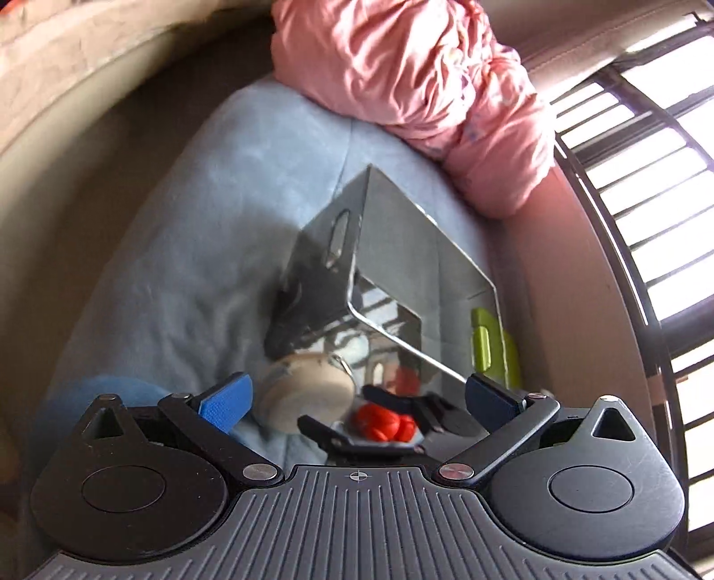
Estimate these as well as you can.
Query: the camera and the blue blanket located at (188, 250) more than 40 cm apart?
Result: No.
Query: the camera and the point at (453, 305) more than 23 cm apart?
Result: Yes.
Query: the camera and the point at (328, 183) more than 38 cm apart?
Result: Yes.
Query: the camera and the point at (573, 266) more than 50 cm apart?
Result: Yes.
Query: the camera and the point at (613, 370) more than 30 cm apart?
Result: Yes.
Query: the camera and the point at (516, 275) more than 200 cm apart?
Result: No.
